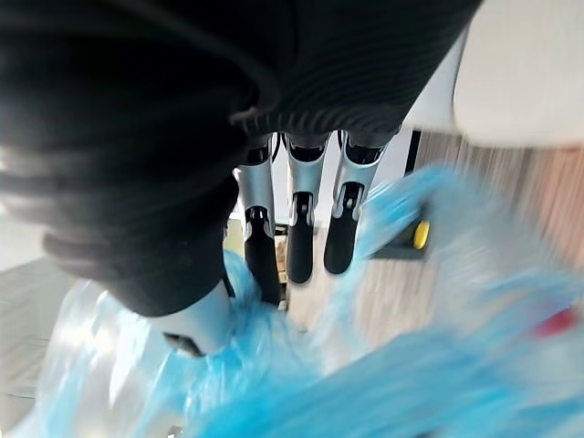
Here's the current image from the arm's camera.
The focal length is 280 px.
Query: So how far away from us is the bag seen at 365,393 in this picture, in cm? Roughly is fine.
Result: 14 centimeters
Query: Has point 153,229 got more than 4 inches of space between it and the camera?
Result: no
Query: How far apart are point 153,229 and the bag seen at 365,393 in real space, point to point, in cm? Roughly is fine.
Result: 14 centimeters
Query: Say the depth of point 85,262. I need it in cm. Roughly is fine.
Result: 5 centimeters
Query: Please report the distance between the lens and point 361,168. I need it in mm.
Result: 124 millimeters
